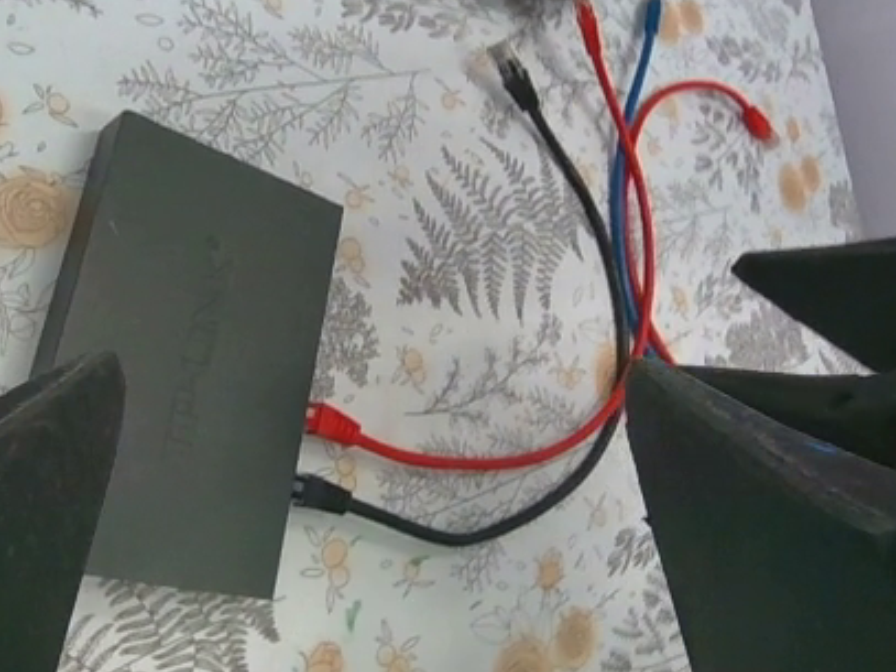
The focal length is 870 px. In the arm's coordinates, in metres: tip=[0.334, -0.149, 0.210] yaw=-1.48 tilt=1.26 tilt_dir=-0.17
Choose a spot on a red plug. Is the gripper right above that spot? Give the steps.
Red plug: pixel (324, 421)
Going straight down, the gripper lands at: (28, 456)
Offset right in the image ~ 0.110 m
Offset up in the image ~ 0.019 m
Image right, in the arm's axes = (cos(yaw), sin(yaw)) = (cos(-1.48), sin(-1.48)) = (0.091, -0.996)
Image up, in the arm's axes = (-sin(yaw), cos(yaw)) = (0.996, 0.091)
Move = offset right * image right + offset up * image up = 0.110 * (0.091, -0.996) + 0.019 * (0.996, 0.091) = (0.029, -0.108) m
New position = tip + move = (0.334, -0.149) + (0.029, -0.108) = (0.363, -0.257) m
Distance to move = sqrt(0.029**2 + (-0.108)**2) = 0.112 m
Lined up (within 0.02 m)? 0.112 >= 0.02, so no
